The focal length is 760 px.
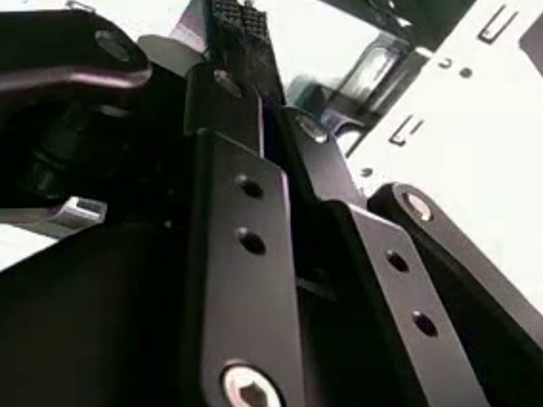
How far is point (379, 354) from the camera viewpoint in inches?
3.62

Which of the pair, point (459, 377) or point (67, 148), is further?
point (67, 148)

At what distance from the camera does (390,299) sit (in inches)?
3.82

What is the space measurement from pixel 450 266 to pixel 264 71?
0.051m

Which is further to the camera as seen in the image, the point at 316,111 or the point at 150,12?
the point at 316,111

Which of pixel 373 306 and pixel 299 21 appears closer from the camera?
pixel 373 306

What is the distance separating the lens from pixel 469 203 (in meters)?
0.493

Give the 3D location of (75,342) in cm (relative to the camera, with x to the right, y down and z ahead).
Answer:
(-1.9, 1.4, 7.3)

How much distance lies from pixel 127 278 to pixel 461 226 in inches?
17.39

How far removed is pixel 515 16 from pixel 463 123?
254 millimetres

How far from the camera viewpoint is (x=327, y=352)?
0.313ft

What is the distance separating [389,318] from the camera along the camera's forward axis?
3.68 inches

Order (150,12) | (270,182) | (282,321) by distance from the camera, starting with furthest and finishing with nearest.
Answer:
1. (150,12)
2. (270,182)
3. (282,321)

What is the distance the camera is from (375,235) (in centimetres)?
10.9

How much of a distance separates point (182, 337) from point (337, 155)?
69 millimetres

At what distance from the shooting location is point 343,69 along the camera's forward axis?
22.1 centimetres

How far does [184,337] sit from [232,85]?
0.220 ft

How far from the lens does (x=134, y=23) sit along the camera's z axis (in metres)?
0.203

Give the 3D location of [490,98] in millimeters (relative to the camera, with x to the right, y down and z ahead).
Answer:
(120, -59, 439)

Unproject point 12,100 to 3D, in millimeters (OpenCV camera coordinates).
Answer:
(-34, -14, 97)

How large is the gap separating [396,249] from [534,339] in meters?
0.024

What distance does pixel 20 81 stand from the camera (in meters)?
0.097

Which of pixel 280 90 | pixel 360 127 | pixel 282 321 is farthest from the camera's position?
pixel 360 127
